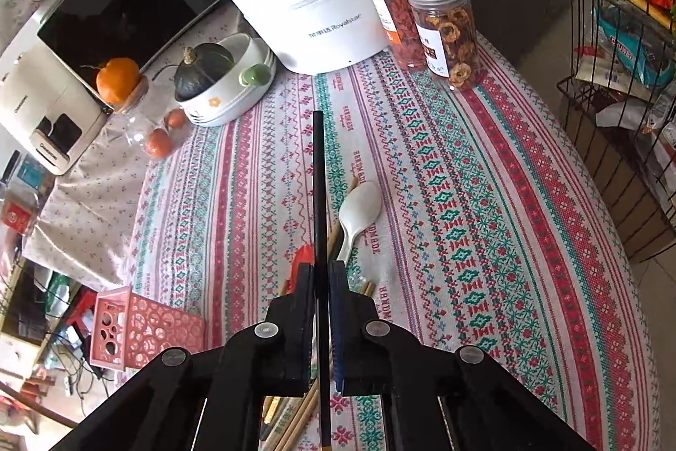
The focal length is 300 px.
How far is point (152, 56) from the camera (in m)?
0.48
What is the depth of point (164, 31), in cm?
46.7
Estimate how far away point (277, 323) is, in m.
0.09
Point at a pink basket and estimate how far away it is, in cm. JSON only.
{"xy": [134, 328], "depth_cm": 19.8}
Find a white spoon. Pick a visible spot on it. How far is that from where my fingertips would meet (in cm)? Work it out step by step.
Where the fingertips would meet: pixel (325, 276), depth ≈ 12.9 cm
White spoon: pixel (360, 208), depth ≈ 25.8 cm
Forward = object depth - fingertip depth = 25.8 - 12.9 = 12.9 cm
Right of the fingertips ≈ 3.1 cm
Down from the fingertips ≈ -2.4 cm
Straight-line distance = sqrt(forward^2 + right^2 + down^2) = sqrt(12.9^2 + 3.1^2 + (-2.4)^2) = 13.5 cm
